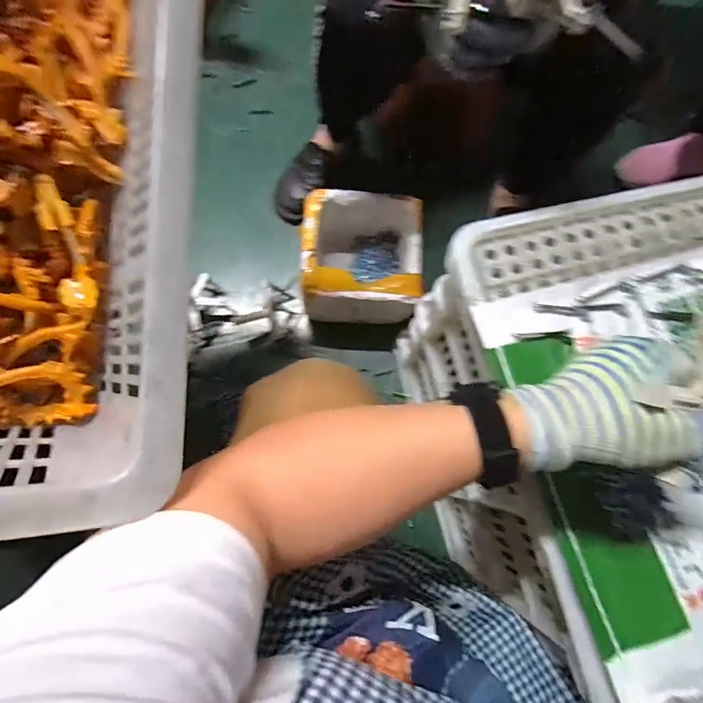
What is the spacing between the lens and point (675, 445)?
0.826ft

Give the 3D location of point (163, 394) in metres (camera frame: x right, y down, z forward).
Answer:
(-0.100, 0.023, 0.231)

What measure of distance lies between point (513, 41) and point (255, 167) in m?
0.568

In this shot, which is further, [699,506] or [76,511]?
[699,506]

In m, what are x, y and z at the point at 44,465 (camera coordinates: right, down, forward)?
(-0.167, 0.062, 0.236)

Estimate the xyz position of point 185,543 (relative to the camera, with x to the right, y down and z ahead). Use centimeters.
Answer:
(-8.0, 9.2, 20.9)

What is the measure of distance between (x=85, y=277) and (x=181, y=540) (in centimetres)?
17.2

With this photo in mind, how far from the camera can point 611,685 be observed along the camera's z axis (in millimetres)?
341

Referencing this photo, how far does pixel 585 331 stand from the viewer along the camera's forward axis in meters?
0.410

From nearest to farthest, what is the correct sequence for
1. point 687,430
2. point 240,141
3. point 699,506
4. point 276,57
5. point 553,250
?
point 687,430, point 699,506, point 553,250, point 240,141, point 276,57

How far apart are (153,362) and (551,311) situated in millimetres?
350

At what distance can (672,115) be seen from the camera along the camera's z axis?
0.823 m

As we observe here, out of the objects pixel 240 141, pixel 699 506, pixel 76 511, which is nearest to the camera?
pixel 76 511

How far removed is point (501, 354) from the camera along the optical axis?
1.312 ft

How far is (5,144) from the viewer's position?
258mm

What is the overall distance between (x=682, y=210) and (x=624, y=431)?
33.0cm

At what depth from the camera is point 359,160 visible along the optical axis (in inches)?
33.86

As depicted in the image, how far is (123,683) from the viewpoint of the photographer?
0.481 ft

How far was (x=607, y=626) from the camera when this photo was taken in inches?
13.79

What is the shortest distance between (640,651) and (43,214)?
53.9 centimetres

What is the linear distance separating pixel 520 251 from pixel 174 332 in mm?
348

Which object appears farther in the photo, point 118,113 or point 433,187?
point 433,187

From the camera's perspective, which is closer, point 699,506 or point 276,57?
point 699,506
